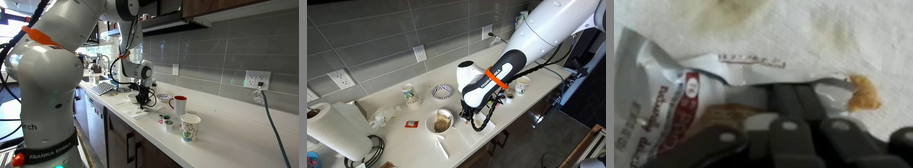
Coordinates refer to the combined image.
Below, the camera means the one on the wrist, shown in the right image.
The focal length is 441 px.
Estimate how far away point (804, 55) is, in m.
0.16
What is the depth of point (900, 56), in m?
0.17
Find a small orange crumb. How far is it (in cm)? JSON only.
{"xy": [863, 94], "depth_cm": 16.9}
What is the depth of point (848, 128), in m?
0.13
